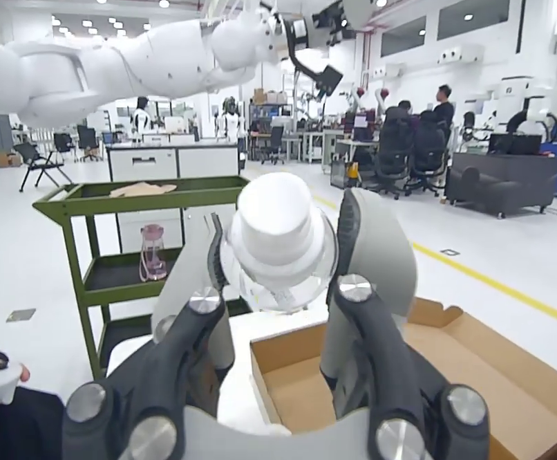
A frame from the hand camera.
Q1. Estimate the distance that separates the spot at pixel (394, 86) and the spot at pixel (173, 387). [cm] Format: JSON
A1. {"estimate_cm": 680.3}

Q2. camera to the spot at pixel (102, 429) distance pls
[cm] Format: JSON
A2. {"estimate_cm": 6.6}

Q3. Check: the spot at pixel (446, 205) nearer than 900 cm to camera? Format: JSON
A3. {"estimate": true}

